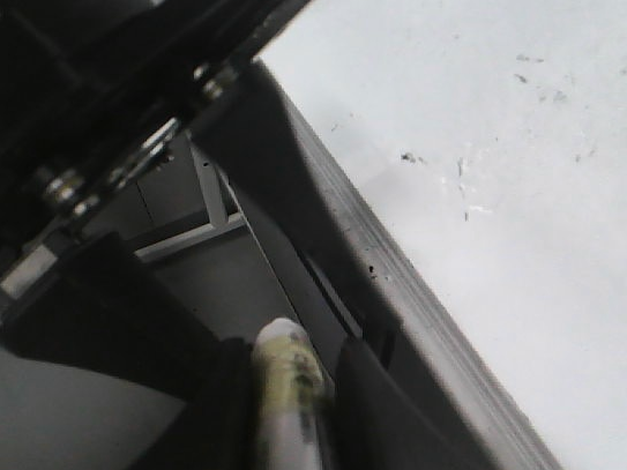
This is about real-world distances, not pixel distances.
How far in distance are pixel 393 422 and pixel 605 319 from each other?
0.484 feet

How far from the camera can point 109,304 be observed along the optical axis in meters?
0.144

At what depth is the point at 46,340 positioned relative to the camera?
0.152 metres

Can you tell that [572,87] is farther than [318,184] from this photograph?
No

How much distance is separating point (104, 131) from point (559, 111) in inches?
6.64

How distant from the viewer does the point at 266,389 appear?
90 millimetres

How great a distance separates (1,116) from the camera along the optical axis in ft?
0.350

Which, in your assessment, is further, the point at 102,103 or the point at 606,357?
the point at 606,357

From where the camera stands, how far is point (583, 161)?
209mm

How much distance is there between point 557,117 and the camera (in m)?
0.218

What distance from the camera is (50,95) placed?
0.108 m

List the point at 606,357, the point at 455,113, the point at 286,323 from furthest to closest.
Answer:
the point at 455,113
the point at 606,357
the point at 286,323

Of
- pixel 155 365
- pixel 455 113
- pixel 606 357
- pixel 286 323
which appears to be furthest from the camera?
pixel 455 113

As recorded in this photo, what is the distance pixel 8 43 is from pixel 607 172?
0.189m

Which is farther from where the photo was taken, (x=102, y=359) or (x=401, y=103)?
(x=401, y=103)

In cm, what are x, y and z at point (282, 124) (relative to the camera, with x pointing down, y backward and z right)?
(-2.9, -14.5, -0.8)

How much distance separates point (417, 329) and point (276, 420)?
159 mm

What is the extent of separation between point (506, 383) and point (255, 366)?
144 mm

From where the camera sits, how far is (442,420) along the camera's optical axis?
22.1 cm

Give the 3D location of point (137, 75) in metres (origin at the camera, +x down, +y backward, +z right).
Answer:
(-0.034, -0.119, -0.037)

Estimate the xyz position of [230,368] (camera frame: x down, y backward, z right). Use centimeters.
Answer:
(2.3, -9.7, -1.4)

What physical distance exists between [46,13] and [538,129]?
178mm

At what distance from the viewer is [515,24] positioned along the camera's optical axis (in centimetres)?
23.5
